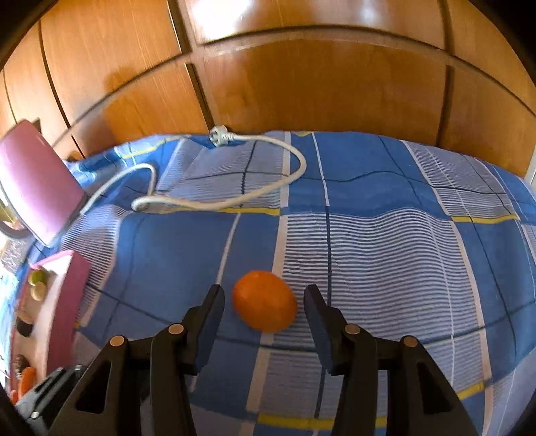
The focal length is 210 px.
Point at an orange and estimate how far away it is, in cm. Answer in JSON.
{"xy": [265, 302], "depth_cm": 10.7}
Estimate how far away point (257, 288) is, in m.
0.111
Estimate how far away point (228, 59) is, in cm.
20.6
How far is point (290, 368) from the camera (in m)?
0.101
